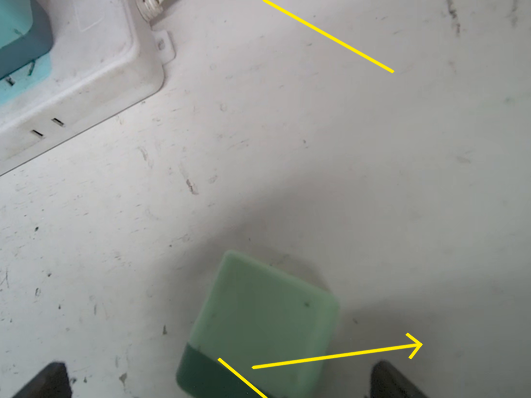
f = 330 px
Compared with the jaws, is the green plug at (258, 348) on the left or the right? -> right
